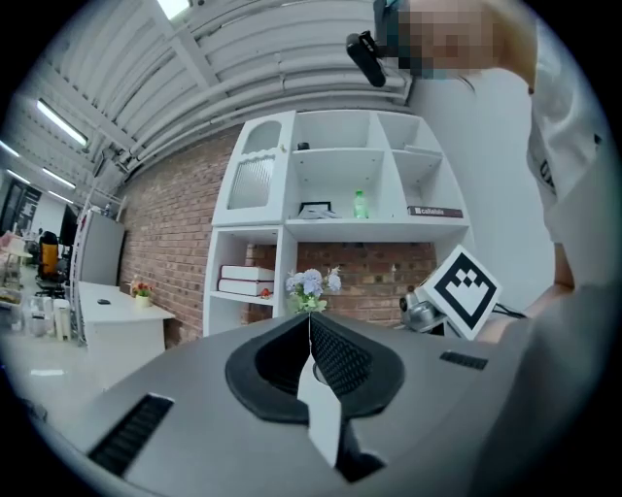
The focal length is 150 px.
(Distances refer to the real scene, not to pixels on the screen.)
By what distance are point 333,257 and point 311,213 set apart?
347 mm

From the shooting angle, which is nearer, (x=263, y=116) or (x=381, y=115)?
(x=381, y=115)

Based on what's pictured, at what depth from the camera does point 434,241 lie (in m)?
0.587

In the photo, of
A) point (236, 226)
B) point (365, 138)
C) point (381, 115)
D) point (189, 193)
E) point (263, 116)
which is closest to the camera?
point (236, 226)

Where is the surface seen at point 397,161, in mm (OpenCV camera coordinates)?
(393, -361, 541)

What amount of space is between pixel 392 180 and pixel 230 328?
90.0 cm

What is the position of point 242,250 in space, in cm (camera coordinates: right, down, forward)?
(-31.7, 3.8, 67.5)

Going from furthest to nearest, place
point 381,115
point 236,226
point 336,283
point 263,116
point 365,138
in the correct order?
point 365,138
point 263,116
point 381,115
point 236,226
point 336,283

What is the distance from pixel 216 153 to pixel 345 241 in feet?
4.586

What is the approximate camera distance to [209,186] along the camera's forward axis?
100.9 centimetres

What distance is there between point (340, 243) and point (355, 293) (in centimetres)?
26.4

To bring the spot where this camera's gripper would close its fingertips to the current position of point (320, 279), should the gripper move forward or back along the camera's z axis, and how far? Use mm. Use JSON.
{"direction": "forward", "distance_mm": 353}

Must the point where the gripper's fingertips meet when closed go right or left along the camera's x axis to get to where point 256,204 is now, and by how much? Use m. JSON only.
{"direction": "left", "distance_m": 0.196}

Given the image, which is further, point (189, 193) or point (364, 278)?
point (189, 193)

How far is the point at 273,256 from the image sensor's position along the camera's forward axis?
77.7 centimetres

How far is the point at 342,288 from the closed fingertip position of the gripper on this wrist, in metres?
0.627

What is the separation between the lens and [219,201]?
0.534 metres

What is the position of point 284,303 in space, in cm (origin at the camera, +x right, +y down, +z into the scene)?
(-7.8, 20.0, 46.0)

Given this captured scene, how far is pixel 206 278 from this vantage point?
479mm

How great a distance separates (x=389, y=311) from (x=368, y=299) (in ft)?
0.397

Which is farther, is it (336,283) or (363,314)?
(363,314)

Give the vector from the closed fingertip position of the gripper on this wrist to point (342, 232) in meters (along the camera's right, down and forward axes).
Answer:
(0.122, -0.093, 0.431)

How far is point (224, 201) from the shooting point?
1.738ft

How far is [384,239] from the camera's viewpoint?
0.603m

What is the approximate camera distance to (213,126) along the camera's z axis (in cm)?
123.7

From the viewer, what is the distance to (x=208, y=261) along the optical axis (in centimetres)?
49.3

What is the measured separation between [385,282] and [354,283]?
0.157 meters
